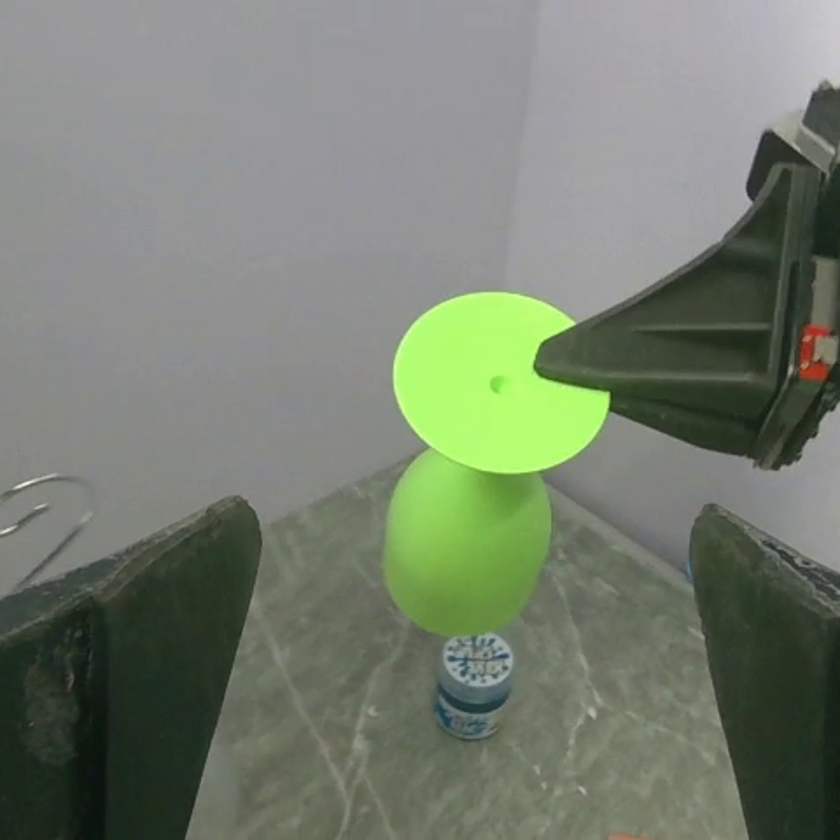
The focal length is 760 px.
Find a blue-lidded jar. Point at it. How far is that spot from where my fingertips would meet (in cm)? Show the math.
Where the fingertips would meet: at (472, 513), depth: about 14.9 cm
Blue-lidded jar: at (476, 664), depth: about 61.9 cm
Ahead = object depth - fingertip depth = 61.9 - 14.9 = 47.0 cm
Right of the fingertips: about -1.6 cm
Down from the fingertips: about 17.9 cm
Straight-line distance = sqrt(ahead^2 + right^2 + down^2) = sqrt(47.0^2 + (-1.6)^2 + 17.9^2) = 50.3 cm
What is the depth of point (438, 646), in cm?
71.5
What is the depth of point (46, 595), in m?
0.09
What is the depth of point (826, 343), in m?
0.23
